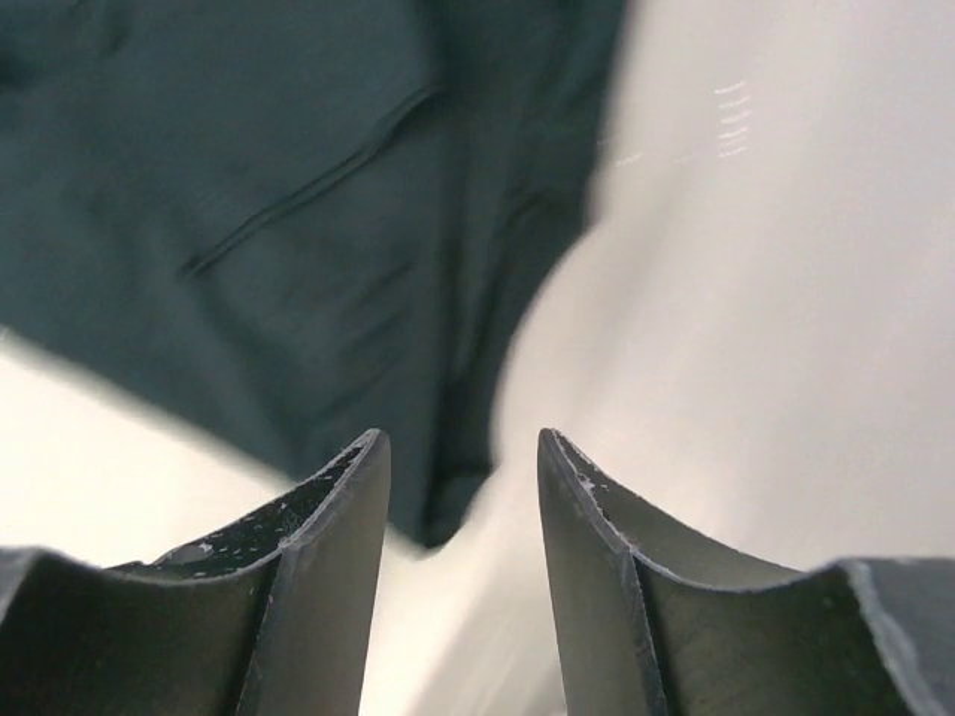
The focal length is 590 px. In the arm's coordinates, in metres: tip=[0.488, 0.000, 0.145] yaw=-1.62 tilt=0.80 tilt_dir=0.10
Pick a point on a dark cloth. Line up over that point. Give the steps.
Dark cloth: pixel (290, 215)
Where the gripper would land: (508, 383)
Error right in the picture: about -0.105 m
Error up in the picture: about 0.079 m
Picture right, in the arm's axes = (cos(yaw), sin(yaw)) = (cos(-1.62), sin(-1.62)) = (-0.049, -0.999)
Picture up, in the arm's axes = (-sin(yaw), cos(yaw)) = (0.999, -0.049)
Move = error right * picture right + error up * picture up = -0.105 * (-0.049, -0.999) + 0.079 * (0.999, -0.049) = (0.084, 0.101) m
Goal = tip + move = (0.488, 0.000) + (0.084, 0.101) = (0.572, 0.101) m
Distance to move = sqrt(0.084^2 + 0.101^2) = 0.131 m
Lined up before the move (within 0.02 m)? 0.131 >= 0.02, so no
